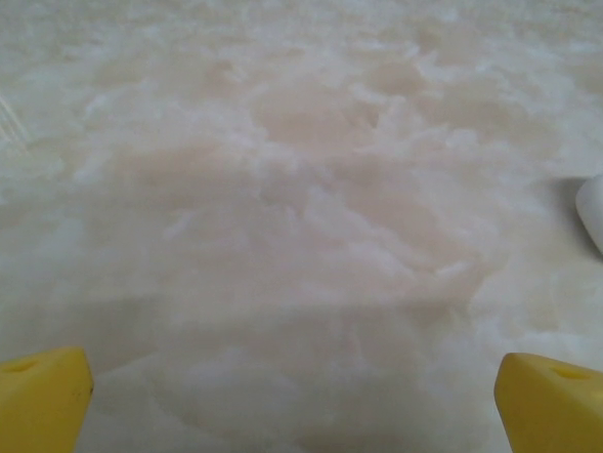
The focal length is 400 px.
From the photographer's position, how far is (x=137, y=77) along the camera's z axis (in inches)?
9.59

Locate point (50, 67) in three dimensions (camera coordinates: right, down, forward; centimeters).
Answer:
(-15.9, -10.1, 24.8)

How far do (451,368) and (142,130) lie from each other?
0.613 ft

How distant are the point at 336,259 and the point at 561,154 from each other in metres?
0.14

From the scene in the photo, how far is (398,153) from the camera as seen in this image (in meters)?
0.21

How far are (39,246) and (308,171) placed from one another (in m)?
0.12

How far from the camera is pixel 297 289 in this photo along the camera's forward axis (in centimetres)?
16.1

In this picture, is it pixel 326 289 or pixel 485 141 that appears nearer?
pixel 326 289

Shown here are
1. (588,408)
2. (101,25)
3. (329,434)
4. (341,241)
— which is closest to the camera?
(588,408)

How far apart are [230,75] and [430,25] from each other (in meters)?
0.15

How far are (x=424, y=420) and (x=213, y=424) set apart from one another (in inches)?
2.73

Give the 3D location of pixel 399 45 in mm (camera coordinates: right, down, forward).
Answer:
(67, -123, 275)

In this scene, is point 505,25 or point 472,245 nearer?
point 472,245

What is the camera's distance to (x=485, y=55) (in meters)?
0.27

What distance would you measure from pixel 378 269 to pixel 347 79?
13.5cm

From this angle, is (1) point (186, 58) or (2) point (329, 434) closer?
(2) point (329, 434)

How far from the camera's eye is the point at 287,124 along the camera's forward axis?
0.724 ft

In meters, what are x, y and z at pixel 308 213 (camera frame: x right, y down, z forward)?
(0.003, -0.006, 0.184)

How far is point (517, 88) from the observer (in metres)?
0.25

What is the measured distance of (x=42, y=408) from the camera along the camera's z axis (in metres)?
0.08

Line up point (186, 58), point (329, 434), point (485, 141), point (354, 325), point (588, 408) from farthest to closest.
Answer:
point (186, 58) → point (485, 141) → point (354, 325) → point (329, 434) → point (588, 408)

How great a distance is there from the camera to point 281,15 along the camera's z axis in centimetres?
29.4

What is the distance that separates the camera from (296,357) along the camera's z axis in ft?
0.47
